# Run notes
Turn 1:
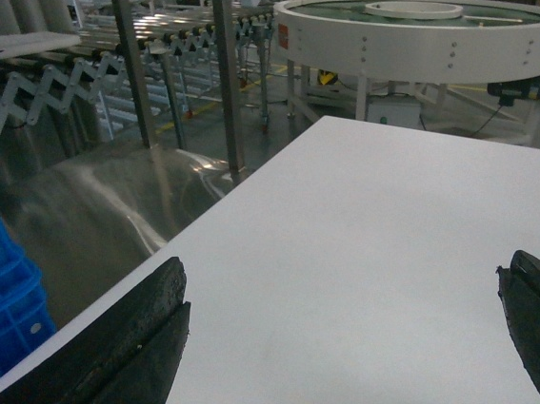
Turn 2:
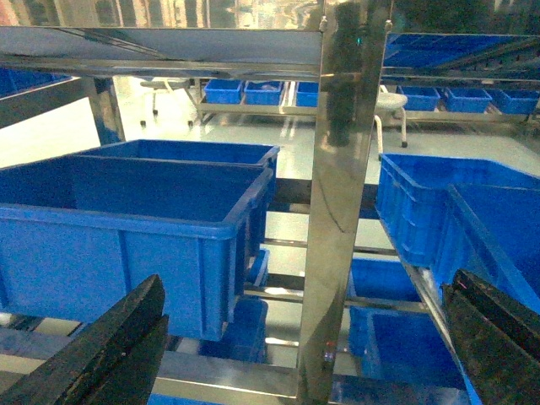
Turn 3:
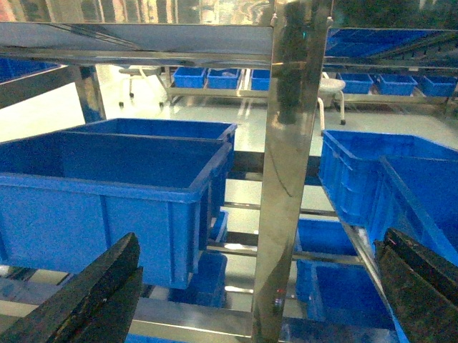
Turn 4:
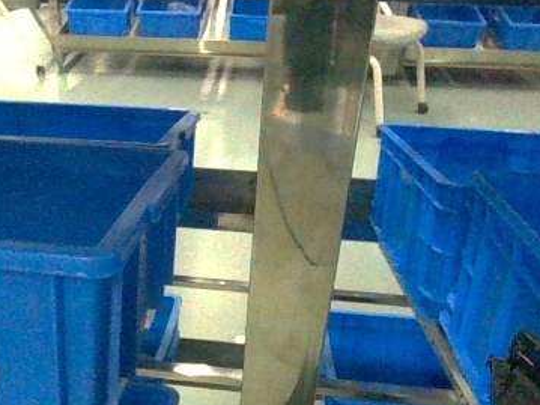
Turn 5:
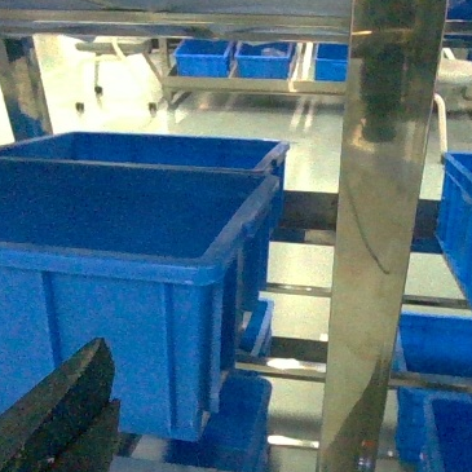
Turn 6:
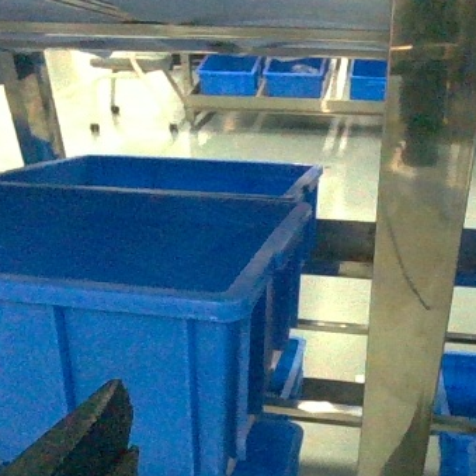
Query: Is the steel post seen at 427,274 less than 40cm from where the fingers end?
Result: yes
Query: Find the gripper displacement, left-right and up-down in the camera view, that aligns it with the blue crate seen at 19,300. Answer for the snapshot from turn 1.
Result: 30cm left / 22cm down
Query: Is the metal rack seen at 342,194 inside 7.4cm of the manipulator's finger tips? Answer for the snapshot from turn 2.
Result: no
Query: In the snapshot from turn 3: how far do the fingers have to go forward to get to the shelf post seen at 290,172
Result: approx. 15cm
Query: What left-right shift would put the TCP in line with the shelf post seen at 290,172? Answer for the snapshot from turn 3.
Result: 4cm right
